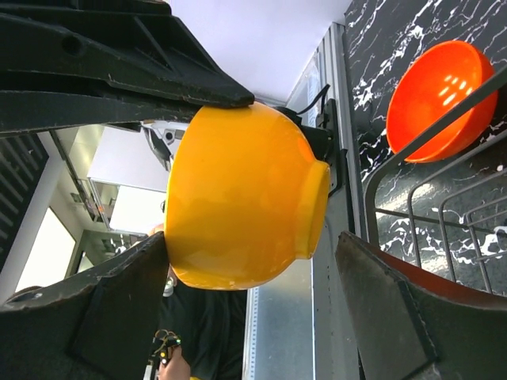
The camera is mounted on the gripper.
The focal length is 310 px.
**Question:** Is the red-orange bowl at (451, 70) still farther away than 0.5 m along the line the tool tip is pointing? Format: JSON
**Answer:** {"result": false}

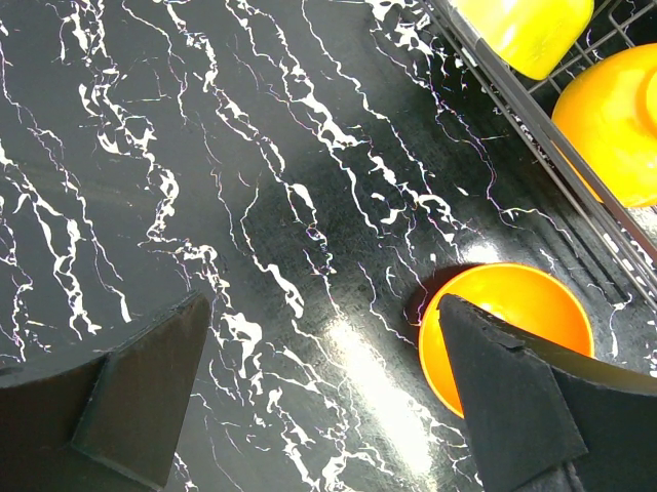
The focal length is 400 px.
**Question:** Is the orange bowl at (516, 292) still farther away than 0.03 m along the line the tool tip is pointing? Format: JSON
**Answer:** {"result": true}

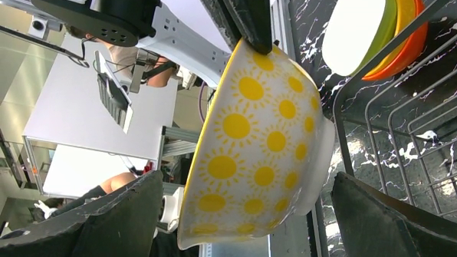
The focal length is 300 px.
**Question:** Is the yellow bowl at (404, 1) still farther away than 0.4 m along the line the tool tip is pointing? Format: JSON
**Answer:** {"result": false}

